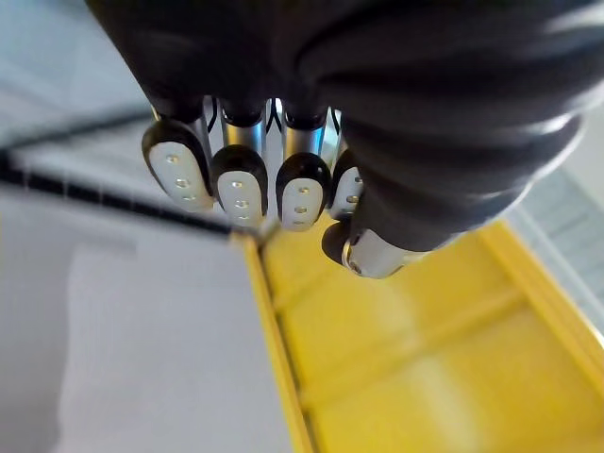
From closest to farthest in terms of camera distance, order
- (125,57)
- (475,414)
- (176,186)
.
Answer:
(125,57)
(176,186)
(475,414)

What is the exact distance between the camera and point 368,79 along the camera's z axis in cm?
6.3

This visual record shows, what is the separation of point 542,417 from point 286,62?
0.218m

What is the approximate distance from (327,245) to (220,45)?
90 mm

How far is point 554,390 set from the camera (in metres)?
0.159

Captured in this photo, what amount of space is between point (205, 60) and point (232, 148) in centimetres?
3.6

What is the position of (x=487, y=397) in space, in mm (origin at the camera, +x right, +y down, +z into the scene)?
(110, 100, 177)

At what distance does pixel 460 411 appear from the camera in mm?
185

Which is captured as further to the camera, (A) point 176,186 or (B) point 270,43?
(A) point 176,186

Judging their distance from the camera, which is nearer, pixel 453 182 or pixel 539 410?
pixel 453 182

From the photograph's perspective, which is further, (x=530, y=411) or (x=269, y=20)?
(x=530, y=411)

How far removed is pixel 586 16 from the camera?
0.046 meters

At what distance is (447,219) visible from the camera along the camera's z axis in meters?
0.072

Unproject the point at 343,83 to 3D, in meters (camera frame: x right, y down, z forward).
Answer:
(0.008, -0.036, 0.068)

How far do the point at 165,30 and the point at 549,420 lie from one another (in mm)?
247

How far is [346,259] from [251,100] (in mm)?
74

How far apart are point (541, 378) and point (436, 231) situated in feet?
0.509

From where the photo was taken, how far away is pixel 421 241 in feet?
0.284

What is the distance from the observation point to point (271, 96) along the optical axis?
0.302ft

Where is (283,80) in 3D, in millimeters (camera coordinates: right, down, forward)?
(-7, -45, 83)

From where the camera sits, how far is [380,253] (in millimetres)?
107

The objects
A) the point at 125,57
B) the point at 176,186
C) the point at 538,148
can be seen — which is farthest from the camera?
the point at 176,186

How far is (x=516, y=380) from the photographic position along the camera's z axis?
0.558ft
